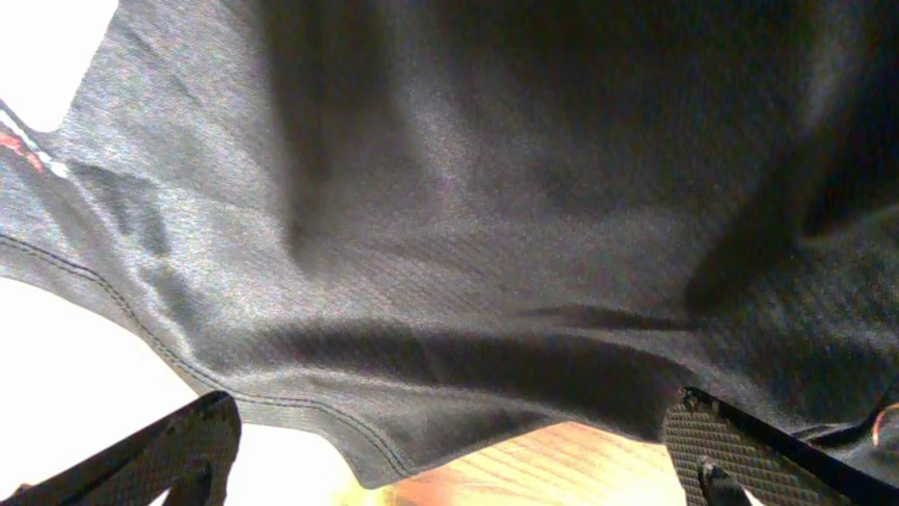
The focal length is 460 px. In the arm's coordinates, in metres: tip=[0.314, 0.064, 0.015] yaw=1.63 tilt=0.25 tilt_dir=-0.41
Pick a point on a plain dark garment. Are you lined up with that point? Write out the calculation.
Plain dark garment: at (454, 219)
Going straight down, the gripper lands at: (463, 315)
Offset right in the image ~ -0.002 m
Offset up in the image ~ 0.028 m
Image right, in the arm's axes = (cos(yaw), sin(yaw)) = (cos(1.63), sin(1.63)) = (-0.059, 0.998)
Image up, in the arm's axes = (-sin(yaw), cos(yaw)) = (-0.998, -0.059)
Move = offset right * image right + offset up * image up = -0.002 * (-0.059, 0.998) + 0.028 * (-0.998, -0.059) = (-0.028, -0.004) m
Goal = tip + move = (0.314, 0.064) + (-0.028, -0.004) = (0.286, 0.060) m
Distance to move = sqrt((-0.028)**2 + (-0.004)**2) = 0.028 m
Lined up (within 0.02 m)? 0.028 >= 0.02, so no
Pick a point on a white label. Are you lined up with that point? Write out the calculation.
White label: at (51, 28)
Going straight down, the gripper lands at: (463, 315)
Offset right in the image ~ -0.077 m
Offset up in the image ~ 0.066 m
Image right, in the arm's axes = (cos(yaw), sin(yaw)) = (cos(1.63), sin(1.63)) = (-0.059, 0.998)
Image up, in the arm's axes = (-sin(yaw), cos(yaw)) = (-0.998, -0.059)
Move = offset right * image right + offset up * image up = -0.077 * (-0.059, 0.998) + 0.066 * (-0.998, -0.059) = (-0.061, -0.081) m
Goal = tip + move = (0.314, 0.064) + (-0.061, -0.081) = (0.253, -0.017) m
Distance to move = sqrt((-0.061)**2 + (-0.081)**2) = 0.101 m
Lined up (within 0.02 m)? 0.101 >= 0.02, so no
